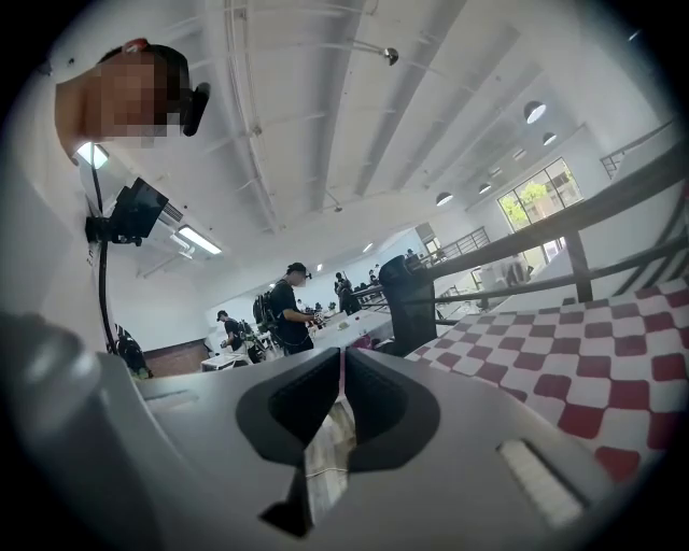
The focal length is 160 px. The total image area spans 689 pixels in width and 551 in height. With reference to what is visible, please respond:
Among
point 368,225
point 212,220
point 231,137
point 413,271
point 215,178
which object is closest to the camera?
point 413,271

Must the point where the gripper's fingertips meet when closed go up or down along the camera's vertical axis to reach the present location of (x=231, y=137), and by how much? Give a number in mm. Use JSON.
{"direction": "up", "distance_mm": 1950}

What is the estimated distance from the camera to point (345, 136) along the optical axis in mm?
2730

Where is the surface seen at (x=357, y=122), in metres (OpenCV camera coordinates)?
(0.249, -2.951, 2.518)

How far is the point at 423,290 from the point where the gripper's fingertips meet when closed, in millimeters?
986

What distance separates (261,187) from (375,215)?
3.461m

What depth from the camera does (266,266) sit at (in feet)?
14.574

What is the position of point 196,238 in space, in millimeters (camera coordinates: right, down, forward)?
(-2674, -608, 2290)

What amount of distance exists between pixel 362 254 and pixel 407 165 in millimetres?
3210

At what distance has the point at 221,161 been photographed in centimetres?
194.6

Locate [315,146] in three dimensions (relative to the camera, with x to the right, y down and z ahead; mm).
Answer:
(-590, -2527, 2778)

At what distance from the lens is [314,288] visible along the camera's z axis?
5147 mm

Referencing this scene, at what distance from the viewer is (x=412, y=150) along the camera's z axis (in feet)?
12.158

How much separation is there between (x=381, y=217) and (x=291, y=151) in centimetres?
334.6

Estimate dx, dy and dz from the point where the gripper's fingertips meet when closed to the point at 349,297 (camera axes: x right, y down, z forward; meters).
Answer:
(0.089, 0.461, 3.137)

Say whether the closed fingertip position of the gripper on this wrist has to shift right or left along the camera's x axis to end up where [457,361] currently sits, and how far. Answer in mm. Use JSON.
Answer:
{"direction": "right", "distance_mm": 416}

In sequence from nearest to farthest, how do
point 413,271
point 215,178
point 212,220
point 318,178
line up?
point 413,271, point 215,178, point 212,220, point 318,178

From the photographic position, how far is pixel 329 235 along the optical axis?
15.814 ft

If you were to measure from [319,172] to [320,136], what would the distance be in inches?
38.30

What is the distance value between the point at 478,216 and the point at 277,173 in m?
7.102

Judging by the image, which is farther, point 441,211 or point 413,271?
point 441,211

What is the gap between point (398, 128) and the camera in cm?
286.7

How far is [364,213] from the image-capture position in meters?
4.998

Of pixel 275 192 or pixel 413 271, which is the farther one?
pixel 275 192

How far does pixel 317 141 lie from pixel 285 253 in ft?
9.937

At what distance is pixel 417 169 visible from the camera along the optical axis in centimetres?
429.6

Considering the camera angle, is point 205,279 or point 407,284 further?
point 205,279
